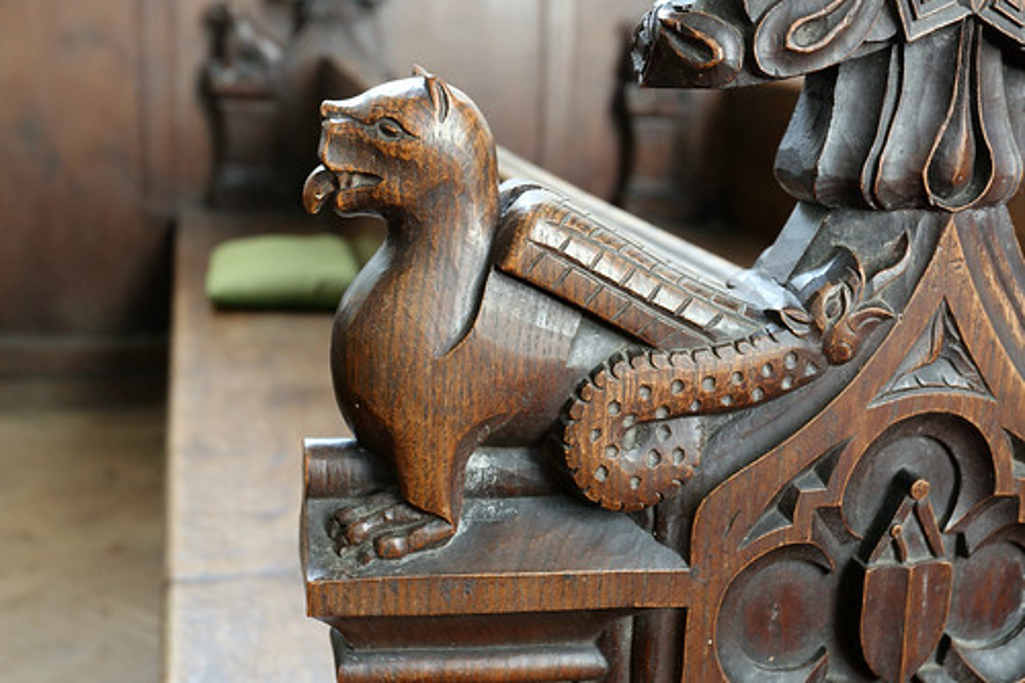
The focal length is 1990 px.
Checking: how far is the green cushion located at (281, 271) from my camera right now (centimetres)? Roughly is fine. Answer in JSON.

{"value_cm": 404}

